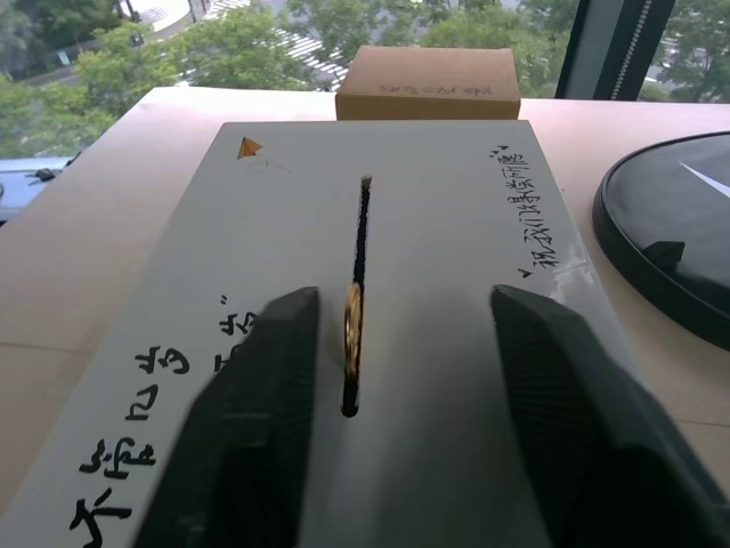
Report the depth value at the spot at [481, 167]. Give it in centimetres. approximately 15.5 centimetres
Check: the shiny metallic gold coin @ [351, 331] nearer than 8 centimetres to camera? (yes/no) no
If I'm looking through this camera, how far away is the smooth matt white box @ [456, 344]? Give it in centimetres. approximately 10.4 centimetres
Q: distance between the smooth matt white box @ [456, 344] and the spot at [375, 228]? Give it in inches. approximately 1.8 inches
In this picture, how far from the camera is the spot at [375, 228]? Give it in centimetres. approximately 13.5 centimetres
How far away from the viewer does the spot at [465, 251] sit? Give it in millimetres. approximately 127 millimetres
